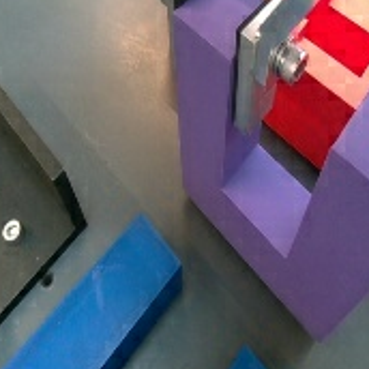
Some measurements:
The spot at pixel (37, 234) sits 7.7 inches from the camera.
The distance from the camera to the spot at pixel (241, 163) is 7.2 inches.
Measured from the camera, the closer of the spot at pixel (331, 253) and the spot at pixel (230, 179) is the spot at pixel (331, 253).
The spot at pixel (115, 222) has a depth from the camera of 8.1 inches.
The depth of the spot at pixel (84, 264) is 7.7 inches.
The estimated depth of the spot at pixel (342, 329) from the camera is 7.2 inches.
The estimated distance from the spot at pixel (84, 264) to the spot at pixel (230, 179) is 3.6 inches.
